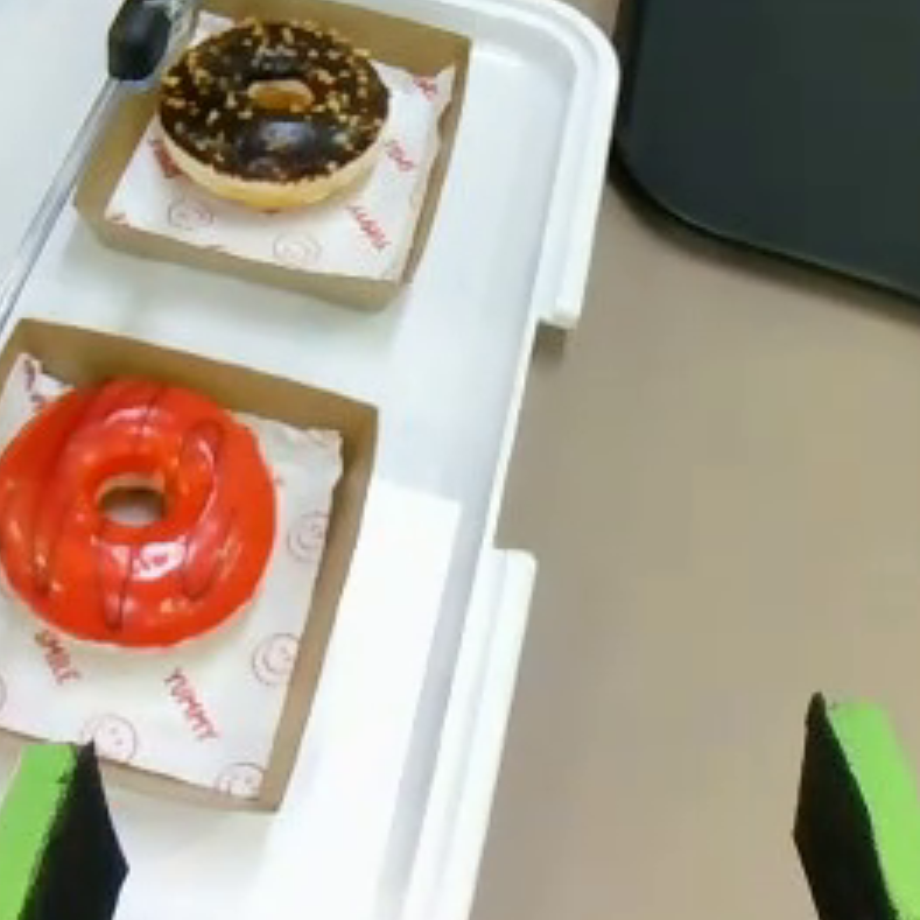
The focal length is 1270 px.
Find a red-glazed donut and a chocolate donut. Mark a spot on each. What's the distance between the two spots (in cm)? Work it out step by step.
Red-glazed donut: pixel (173, 578), depth ≈ 38.0 cm
Chocolate donut: pixel (274, 106), depth ≈ 49.8 cm
Offset in the image plane ≈ 17.0 cm
Depth offset = 49.8 - 38.0 = 11.8 cm
Total distance = √(offset in the image plane² + depth offset²) = √(17.0² + 11.8²) = 20.7 cm
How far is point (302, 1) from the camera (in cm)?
53.8
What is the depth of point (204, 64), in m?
0.499
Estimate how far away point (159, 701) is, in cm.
39.1
